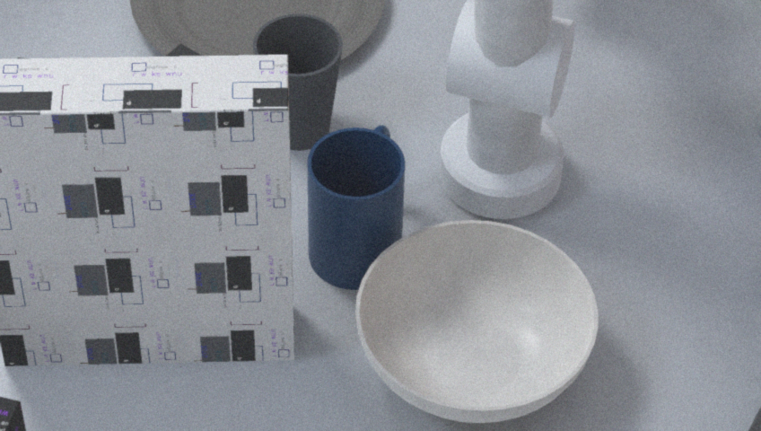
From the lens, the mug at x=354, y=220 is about 1.59 m away.
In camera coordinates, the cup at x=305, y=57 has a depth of 1.74 m.
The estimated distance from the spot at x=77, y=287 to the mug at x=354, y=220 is 0.22 m.
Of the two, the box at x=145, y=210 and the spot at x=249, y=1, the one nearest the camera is the box at x=145, y=210.
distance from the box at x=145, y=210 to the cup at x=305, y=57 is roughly 0.33 m
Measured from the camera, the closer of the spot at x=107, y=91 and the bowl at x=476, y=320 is the spot at x=107, y=91.
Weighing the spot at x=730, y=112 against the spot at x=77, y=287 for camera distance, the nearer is the spot at x=77, y=287.
